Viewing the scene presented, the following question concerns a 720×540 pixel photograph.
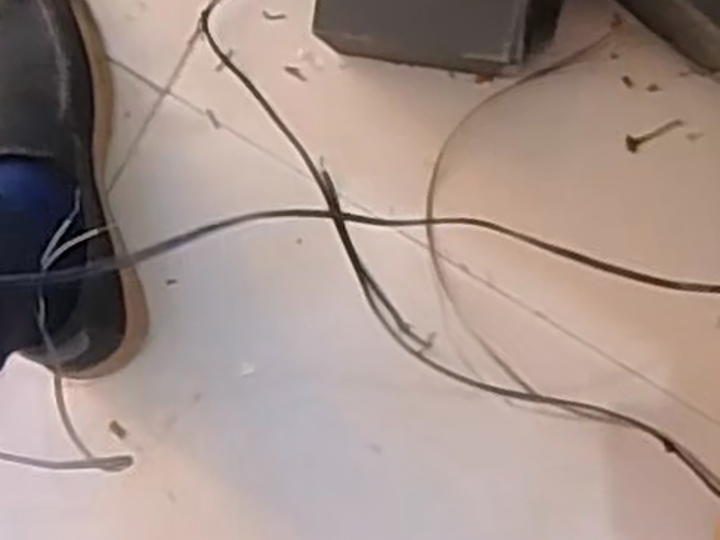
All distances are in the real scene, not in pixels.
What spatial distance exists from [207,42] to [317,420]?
10.21 inches

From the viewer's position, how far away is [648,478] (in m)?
0.68

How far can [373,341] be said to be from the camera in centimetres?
68.6

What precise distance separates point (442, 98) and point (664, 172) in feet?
0.48

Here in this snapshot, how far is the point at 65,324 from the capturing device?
2.009ft

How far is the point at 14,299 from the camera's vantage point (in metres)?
0.53

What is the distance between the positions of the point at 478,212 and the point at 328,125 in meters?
0.11

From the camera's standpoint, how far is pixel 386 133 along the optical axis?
2.177 ft

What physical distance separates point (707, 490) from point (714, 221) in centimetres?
16.9

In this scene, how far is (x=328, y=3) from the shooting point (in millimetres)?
548

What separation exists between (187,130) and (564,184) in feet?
0.81

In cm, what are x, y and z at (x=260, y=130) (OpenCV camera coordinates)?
(-6.5, -9.2, 67.2)

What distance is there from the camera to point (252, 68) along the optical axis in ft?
2.20

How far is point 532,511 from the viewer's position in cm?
69.2

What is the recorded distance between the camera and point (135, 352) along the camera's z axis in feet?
2.29

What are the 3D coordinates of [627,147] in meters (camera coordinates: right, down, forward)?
(0.168, -0.078, 0.655)

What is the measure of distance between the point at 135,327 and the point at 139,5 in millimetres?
214

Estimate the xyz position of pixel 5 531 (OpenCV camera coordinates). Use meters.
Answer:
(-0.252, 0.184, 0.742)
